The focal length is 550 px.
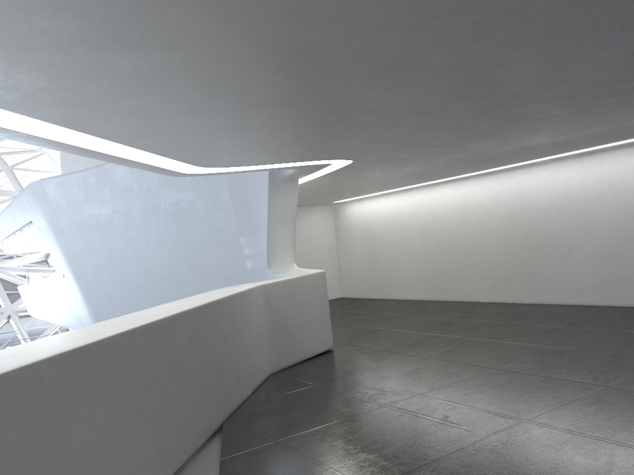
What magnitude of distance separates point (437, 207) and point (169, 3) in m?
15.5

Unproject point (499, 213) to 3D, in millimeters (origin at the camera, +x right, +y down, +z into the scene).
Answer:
(5328, -715, 16045)

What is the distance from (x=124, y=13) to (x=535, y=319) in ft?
39.0

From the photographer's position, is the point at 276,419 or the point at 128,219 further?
the point at 128,219

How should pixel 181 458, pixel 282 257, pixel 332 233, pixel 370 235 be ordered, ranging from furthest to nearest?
pixel 332 233, pixel 370 235, pixel 282 257, pixel 181 458

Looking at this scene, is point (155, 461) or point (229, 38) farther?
point (155, 461)

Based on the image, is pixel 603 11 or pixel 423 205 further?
pixel 423 205

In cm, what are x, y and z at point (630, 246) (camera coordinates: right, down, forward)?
(749, 21, 1311)

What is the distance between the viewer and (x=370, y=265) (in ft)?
68.7

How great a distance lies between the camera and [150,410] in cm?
561

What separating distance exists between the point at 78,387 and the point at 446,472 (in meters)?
3.43

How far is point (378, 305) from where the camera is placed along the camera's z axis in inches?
738

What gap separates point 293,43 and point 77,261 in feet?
57.9

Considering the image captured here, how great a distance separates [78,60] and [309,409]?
5.51 meters

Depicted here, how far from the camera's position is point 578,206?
554 inches

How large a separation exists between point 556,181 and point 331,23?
1228 centimetres

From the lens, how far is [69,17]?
3.28 m

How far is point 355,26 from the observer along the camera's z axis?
403 centimetres

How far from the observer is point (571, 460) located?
5.22 meters

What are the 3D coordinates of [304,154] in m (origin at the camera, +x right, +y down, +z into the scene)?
(-0.22, -1.41, 9.32)

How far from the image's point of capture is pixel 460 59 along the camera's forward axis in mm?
5229

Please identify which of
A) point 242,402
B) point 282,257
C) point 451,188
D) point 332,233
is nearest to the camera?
point 242,402

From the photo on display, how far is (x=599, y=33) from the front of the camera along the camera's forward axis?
4.97 metres
